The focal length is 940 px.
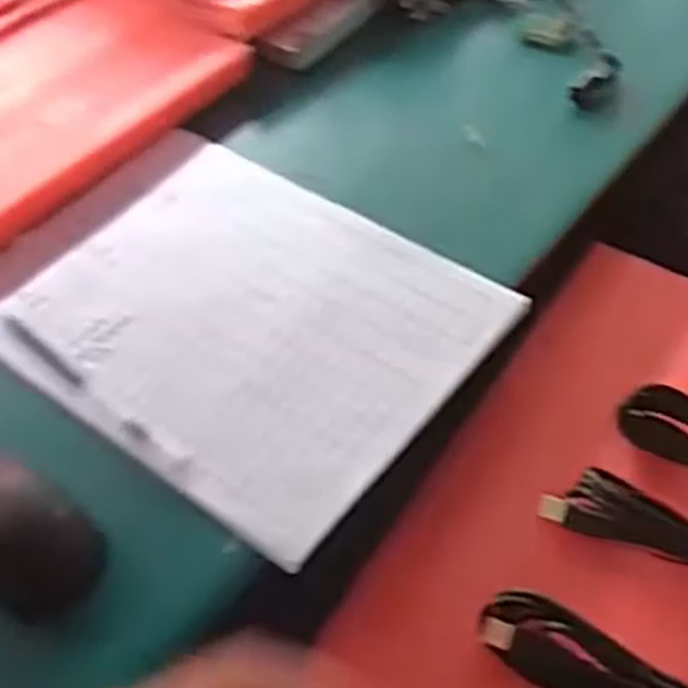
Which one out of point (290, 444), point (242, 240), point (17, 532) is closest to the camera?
point (17, 532)

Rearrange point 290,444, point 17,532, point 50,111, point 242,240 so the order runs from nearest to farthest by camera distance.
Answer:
point 17,532, point 290,444, point 242,240, point 50,111

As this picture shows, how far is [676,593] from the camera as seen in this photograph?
48.6 cm

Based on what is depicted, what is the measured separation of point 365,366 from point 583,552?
0.15 meters

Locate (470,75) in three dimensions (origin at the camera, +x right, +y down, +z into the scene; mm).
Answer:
(95, -202, 699)

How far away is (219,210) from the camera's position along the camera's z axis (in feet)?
1.98

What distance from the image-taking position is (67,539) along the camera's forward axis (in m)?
0.45

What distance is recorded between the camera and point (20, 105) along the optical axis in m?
0.67

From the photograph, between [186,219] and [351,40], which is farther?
[351,40]

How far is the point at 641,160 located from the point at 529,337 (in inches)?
10.31

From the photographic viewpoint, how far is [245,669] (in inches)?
10.75

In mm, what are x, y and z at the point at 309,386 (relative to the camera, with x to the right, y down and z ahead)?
(-19, 23, 518)

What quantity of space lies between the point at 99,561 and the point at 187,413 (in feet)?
0.30

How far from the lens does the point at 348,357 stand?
0.53 m

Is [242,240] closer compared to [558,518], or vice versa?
[558,518]

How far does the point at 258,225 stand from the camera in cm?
59.3

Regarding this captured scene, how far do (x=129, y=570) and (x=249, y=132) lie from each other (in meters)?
0.33

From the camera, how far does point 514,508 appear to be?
1.707 ft

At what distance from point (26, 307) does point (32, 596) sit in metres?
0.19

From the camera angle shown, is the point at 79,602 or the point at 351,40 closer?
the point at 79,602

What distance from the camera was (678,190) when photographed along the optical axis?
29.43 inches

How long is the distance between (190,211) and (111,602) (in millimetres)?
260

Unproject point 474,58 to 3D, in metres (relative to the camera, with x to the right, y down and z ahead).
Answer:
(0.099, -0.217, 0.708)
